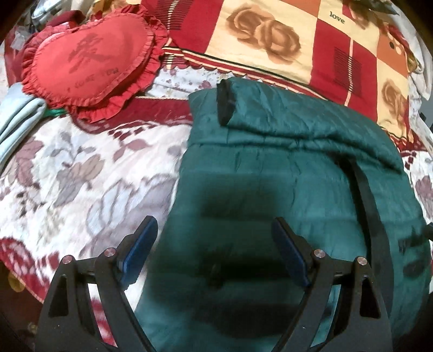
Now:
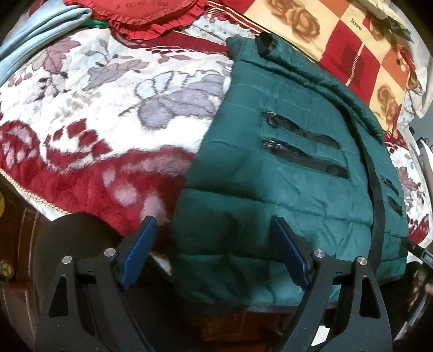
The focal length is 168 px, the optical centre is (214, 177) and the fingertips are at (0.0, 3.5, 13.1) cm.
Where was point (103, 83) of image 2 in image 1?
[65, 202]
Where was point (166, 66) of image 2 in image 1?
[116, 171]
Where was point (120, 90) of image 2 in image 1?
[77, 219]
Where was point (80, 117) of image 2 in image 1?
[54, 249]
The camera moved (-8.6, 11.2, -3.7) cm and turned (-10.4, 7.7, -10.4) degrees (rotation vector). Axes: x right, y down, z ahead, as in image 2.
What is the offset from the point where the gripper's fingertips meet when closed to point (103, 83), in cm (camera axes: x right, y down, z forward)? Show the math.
Match in image 1: (65, 202)
Lens distortion: too large to triangulate
Depth by eye ≈ 19.1 cm
Right of the camera ≈ -17.7 cm
Down from the camera ≈ -14.9 cm
From the fingertips = (right, down, depth) - fingertips = (-17.7, -14.9, 19.1) - (0.0, 3.5, 13.1) = (-17.7, -18.4, 6.0) cm
Between the fingers? no
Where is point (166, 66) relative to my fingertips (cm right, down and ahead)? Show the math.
Match in image 1: (116, 171)
Lens distortion: noticeable, but triangulation still works here
Corrected for the turn = (116, 171) rotated by (10.4, -7.7, 10.4) degrees = (85, 115)
Shift in x = 85 - 166 = -81 px
Pixels from centre = 85 - 214 = -129 px
Depth = (focal length · move right - pixels from centre · move ahead) / shift = (168 · (-8.6) - (-129) · (-3.7)) / (-81) = (-1444.8 - 477.3) / (-81) = -1922.1 / (-81) = 23.7 cm
Right of the camera ≈ -8.3 cm
Down from the camera ≈ -19.3 cm
From the fingertips = (right, down, depth) - fingertips = (-8.3, -19.3, 23.7) - (0.0, 3.5, 13.1) = (-8.3, -22.8, 10.6) cm
Between the fingers? no
